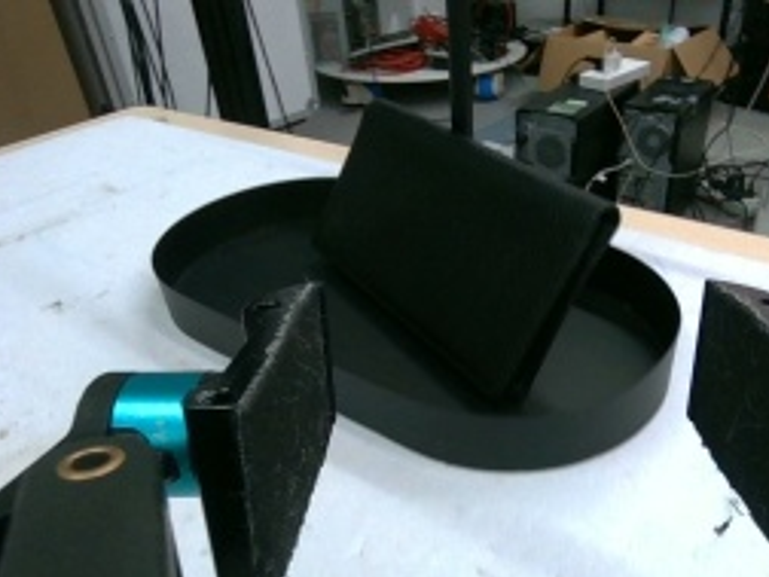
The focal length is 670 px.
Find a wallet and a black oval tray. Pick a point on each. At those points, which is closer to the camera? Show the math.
Wallet: pixel (459, 236), depth ≈ 31.0 cm
Black oval tray: pixel (233, 251), depth ≈ 42.2 cm
Comparison: 31.0 < 42.2
Closer: wallet
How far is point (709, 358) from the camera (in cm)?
11.1
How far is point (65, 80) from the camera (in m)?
1.87
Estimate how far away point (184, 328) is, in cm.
34.4
